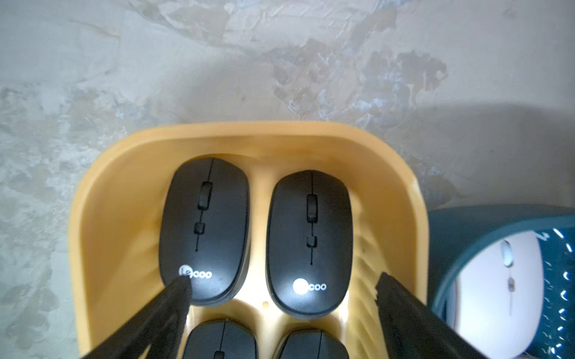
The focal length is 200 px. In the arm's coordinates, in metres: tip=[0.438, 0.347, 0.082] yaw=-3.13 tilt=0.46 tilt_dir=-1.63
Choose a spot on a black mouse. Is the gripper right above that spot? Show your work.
Black mouse: at (310, 231)
Going straight down, the gripper lands at: (283, 264)
Error right in the image ≈ 0.016 m
Error up in the image ≈ 0.020 m
Image right, in the arm's axes = (cos(yaw), sin(yaw)) = (cos(-3.13), sin(-3.13)) = (-1.000, -0.012)
Image up, in the arm's axes = (-sin(yaw), cos(yaw)) = (0.012, -1.000)
Move = error right * image right + error up * image up = 0.016 * (-1.000, -0.012) + 0.020 * (0.012, -1.000) = (-0.016, -0.020) m
Target = tip + move = (0.438, 0.347) + (-0.016, -0.020) = (0.422, 0.327) m
Length of the move = sqrt((-0.016)^2 + (-0.020)^2) = 0.026 m
Lined up (within 0.02 m)? 0.026 >= 0.02, so no
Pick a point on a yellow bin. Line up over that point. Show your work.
Yellow bin: at (134, 208)
Going straight down, the gripper lands at: (283, 264)
Error right in the image ≈ -0.093 m
Error up in the image ≈ 0.032 m
Image right, in the arm's axes = (cos(yaw), sin(yaw)) = (cos(-3.13), sin(-3.13)) = (-1.000, -0.012)
Image up, in the arm's axes = (-sin(yaw), cos(yaw)) = (0.012, -1.000)
Move = error right * image right + error up * image up = -0.093 * (-1.000, -0.012) + 0.032 * (0.012, -1.000) = (0.093, -0.031) m
Target = tip + move = (0.438, 0.347) + (0.093, -0.031) = (0.531, 0.316) m
Length of the move = sqrt(0.093^2 + (-0.031)^2) = 0.098 m
Already lined up (within 0.02 m)? 0.098 >= 0.02, so no
